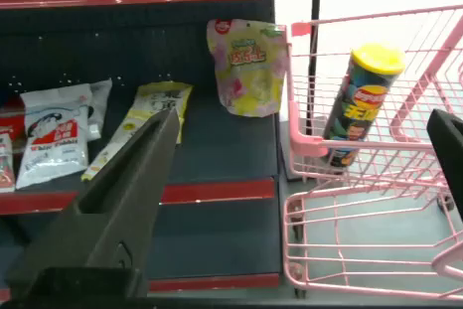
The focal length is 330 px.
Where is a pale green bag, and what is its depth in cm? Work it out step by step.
Position in the image: (248, 65)
Endpoints: (247, 20), (247, 115)
Size in pixels = 115 - 20 = 95 px
Physical size ≈ 20.0 cm
Depth = focal length * physical size / size in pixels = 330 * 20.0 / 95 = 69.5 cm
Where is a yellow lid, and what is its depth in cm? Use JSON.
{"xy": [379, 58], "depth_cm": 38.9}
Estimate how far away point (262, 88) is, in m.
0.693
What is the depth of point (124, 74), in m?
0.777
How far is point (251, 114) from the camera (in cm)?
71.9
